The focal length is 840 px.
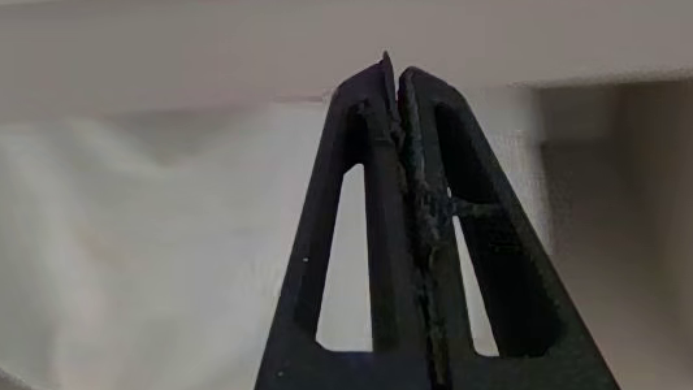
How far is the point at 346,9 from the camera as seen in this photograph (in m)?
0.443

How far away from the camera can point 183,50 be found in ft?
1.498

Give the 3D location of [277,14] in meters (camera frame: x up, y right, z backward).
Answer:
(0.096, -0.037, -0.442)

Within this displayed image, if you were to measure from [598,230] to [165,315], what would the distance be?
45.8 cm

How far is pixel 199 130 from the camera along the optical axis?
2.117 ft

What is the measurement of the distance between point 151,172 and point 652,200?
513mm

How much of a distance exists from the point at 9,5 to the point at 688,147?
0.610 metres

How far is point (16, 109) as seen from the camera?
19.02 inches

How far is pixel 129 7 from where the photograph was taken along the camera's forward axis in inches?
16.99

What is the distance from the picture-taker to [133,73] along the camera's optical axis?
468 millimetres

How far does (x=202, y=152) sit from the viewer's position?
25.92 inches

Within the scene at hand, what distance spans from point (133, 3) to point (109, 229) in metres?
0.311

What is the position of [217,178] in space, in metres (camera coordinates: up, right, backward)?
(0.015, -0.104, -0.674)

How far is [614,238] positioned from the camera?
90.2 cm

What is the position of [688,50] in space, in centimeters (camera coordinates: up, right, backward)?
(8.5, 19.6, -49.2)

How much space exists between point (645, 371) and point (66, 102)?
589mm

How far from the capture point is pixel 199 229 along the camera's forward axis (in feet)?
2.312

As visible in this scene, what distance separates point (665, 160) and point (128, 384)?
21.77 inches
